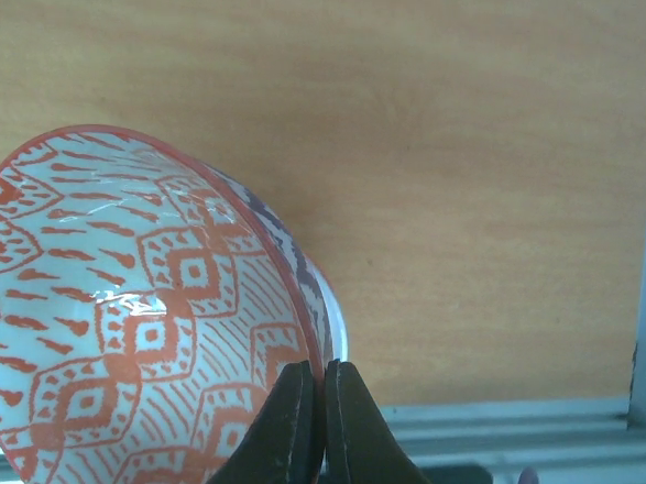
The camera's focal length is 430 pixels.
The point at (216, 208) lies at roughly 0.128 m from the camera.
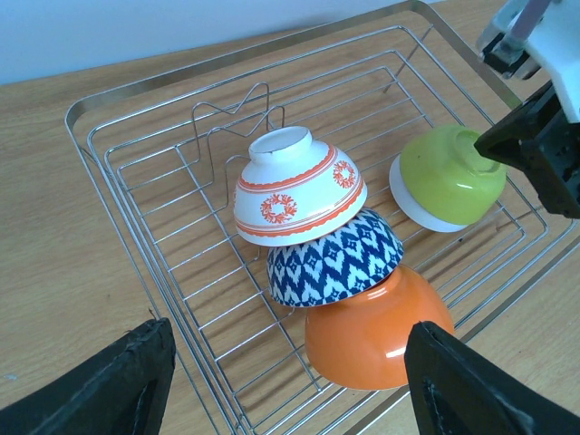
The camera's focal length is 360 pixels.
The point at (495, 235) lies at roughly 0.431 m from the camera.
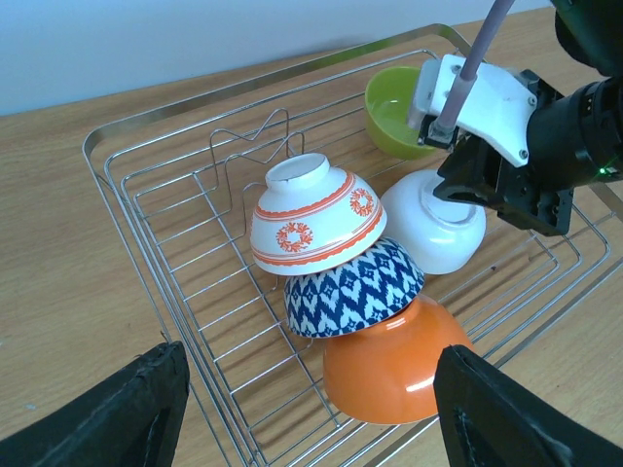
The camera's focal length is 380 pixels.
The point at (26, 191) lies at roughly 0.380 m from the camera.
